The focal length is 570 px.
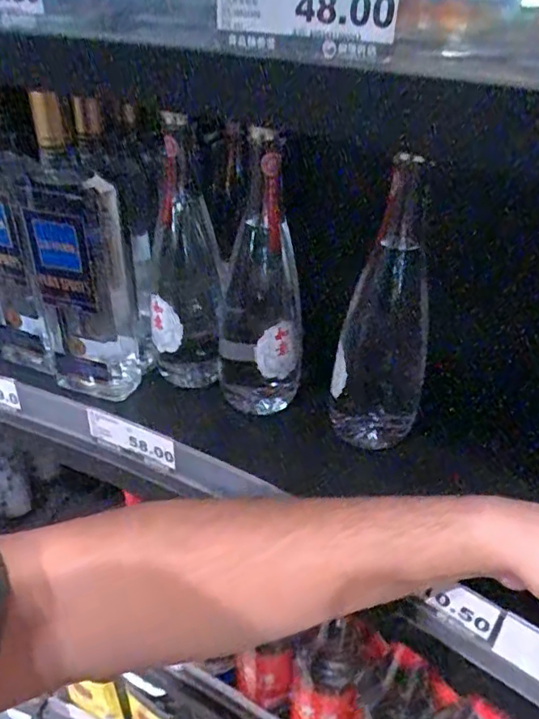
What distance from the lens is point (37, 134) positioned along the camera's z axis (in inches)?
16.37

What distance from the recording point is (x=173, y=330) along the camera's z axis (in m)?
0.536

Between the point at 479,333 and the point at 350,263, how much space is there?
0.395ft

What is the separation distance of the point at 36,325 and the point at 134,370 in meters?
0.118

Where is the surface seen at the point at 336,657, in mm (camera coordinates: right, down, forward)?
(62, 277, 525)

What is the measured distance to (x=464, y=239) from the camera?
1.397 feet

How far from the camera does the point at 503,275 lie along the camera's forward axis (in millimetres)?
439

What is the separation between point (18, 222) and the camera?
486 millimetres

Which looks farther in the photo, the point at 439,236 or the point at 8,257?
the point at 8,257

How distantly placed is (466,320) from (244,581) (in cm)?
28.5

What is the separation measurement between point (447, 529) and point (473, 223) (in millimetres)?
235

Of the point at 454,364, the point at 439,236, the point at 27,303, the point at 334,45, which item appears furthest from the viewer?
the point at 27,303

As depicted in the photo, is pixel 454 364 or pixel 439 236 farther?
pixel 454 364

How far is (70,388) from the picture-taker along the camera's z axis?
56.6 cm

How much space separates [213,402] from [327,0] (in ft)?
1.282

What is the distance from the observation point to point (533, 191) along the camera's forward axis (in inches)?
15.75

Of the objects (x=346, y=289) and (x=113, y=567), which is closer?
(x=113, y=567)

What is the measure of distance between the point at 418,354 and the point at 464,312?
0.052m

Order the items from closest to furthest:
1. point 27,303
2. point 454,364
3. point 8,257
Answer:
point 454,364, point 8,257, point 27,303

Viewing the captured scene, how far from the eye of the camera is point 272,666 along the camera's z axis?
1.862 ft

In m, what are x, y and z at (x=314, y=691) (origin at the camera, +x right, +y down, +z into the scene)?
(0.044, 0.324, 0.553)

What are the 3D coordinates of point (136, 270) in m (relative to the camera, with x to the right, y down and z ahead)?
(-0.133, -0.090, 0.567)

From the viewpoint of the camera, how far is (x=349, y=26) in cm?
24.4
